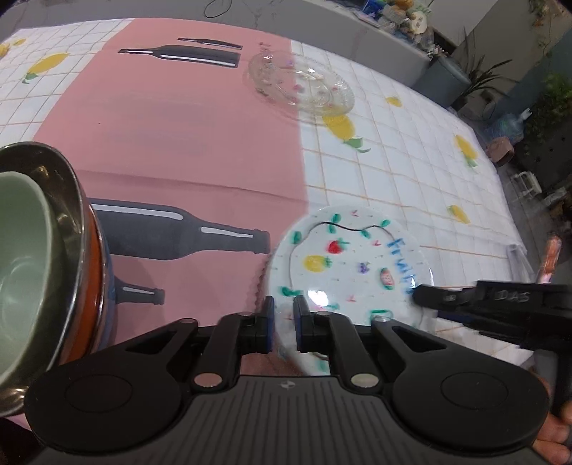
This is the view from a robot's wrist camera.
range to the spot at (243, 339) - 9.5cm
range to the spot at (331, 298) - 18.1cm
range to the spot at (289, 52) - 34.9cm
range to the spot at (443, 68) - 103.2cm
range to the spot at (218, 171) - 21.3cm
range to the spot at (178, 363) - 7.0cm
